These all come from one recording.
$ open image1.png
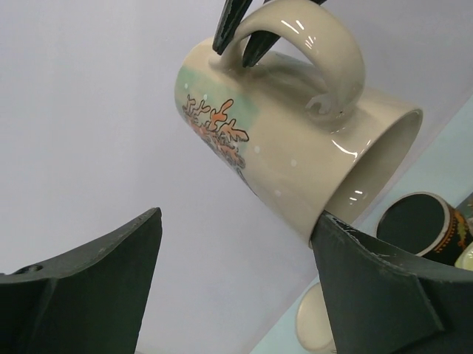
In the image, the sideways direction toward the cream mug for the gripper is right.
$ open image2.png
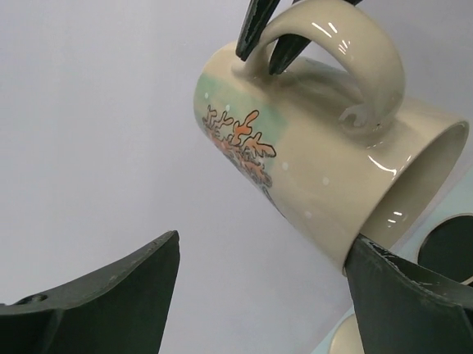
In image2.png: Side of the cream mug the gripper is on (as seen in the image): left
